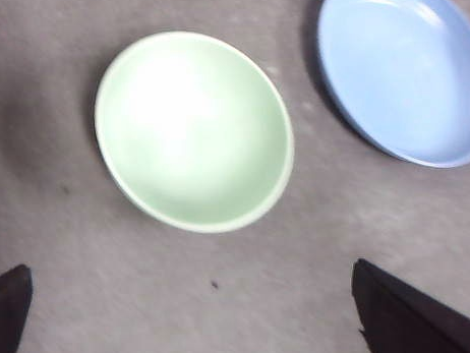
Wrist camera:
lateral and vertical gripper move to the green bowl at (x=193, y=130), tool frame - left: 0.1 centimeters, then down: 2.9 centimeters
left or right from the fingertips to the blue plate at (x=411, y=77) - right
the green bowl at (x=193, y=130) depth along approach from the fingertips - 23.7 centimeters
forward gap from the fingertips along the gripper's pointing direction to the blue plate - 34.5 centimeters
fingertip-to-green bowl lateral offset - left: 0.1 centimeters
